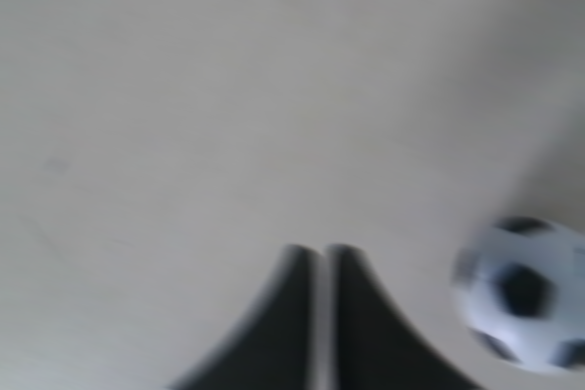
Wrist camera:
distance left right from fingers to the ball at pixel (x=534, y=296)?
My estimate is 45 millimeters to the right.

